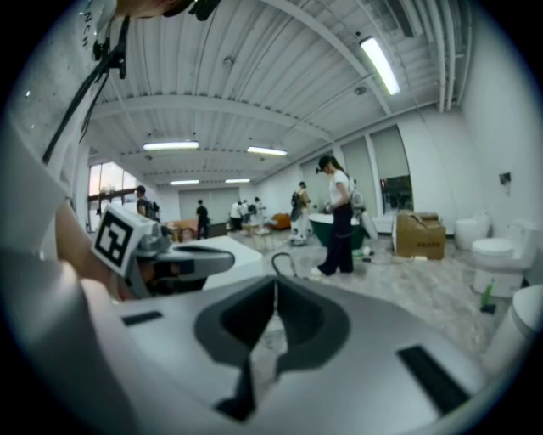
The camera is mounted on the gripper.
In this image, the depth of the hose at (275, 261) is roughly 225.7 cm.
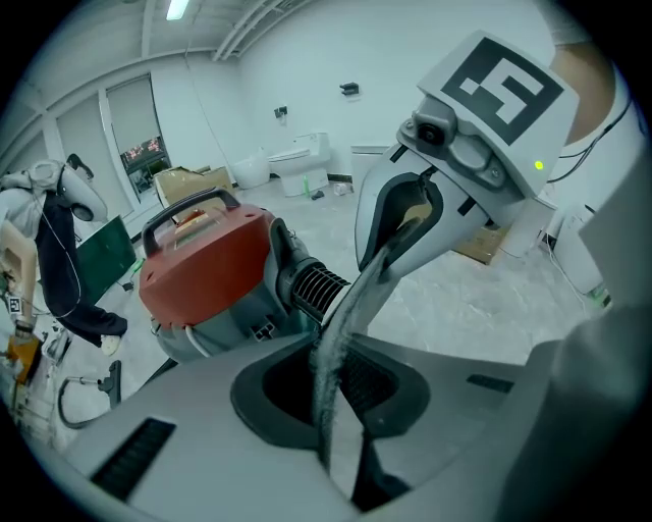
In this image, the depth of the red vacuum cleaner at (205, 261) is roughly 11.5 cm.
